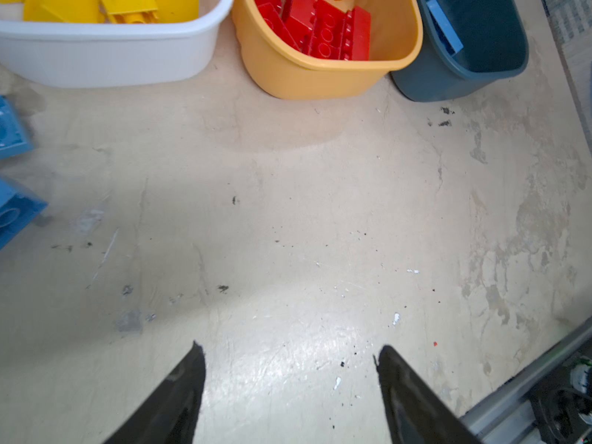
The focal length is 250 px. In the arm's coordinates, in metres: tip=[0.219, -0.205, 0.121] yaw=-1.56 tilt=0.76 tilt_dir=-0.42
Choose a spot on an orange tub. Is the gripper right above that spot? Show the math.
Orange tub: at (315, 77)
Where the gripper would land: (244, 314)
Error right in the picture ~ 0.037 m
Error up in the picture ~ 0.164 m
Picture right, in the arm's axes = (cos(yaw), sin(yaw)) = (cos(-1.56), sin(-1.56)) = (0.011, -1.000)
Picture up, in the arm's axes = (-sin(yaw), cos(yaw)) = (1.000, 0.011)
Move = error right * picture right + error up * picture up = 0.037 * (0.011, -1.000) + 0.164 * (1.000, 0.011) = (0.164, -0.035) m
Target = tip + move = (0.219, -0.205) + (0.164, -0.035) = (0.383, -0.240) m
Length of the move = sqrt(0.164**2 + (-0.035)**2) = 0.168 m
Lined up (within 0.02 m)? 0.168 >= 0.02, so no
